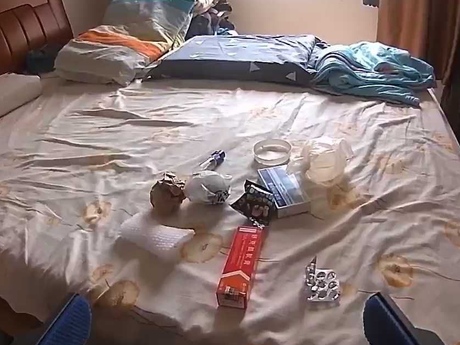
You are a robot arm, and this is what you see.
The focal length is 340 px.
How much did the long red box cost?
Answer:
Can't tell from the photo
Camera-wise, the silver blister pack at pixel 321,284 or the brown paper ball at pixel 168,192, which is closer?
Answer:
the silver blister pack
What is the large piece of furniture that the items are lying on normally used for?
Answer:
Sleeping or resting
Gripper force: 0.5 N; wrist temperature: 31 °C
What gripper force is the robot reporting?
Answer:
0.5 N
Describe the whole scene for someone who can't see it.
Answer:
A bed is covered with a pale, wrinkled sheet that has a tan floral print. Small items such as a red carton, a blue and white box, crumpled balls and an empty-looking blister pack are scattered across it. Folded bedding in blue and other colours lies at the far side, near a brown headboard and a curtain.
